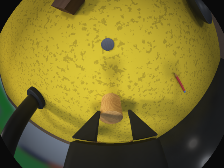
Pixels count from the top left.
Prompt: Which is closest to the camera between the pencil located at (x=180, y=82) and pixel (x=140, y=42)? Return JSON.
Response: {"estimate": "pixel (x=140, y=42)"}

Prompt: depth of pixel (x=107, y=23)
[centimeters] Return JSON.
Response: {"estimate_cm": 10.1}

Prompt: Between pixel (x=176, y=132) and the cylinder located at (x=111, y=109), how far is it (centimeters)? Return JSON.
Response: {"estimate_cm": 50.7}

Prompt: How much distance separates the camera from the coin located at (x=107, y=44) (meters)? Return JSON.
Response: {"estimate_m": 0.118}

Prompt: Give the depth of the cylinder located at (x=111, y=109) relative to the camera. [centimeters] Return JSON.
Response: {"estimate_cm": 12.9}

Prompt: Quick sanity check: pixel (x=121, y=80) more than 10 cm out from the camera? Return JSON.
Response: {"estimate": true}

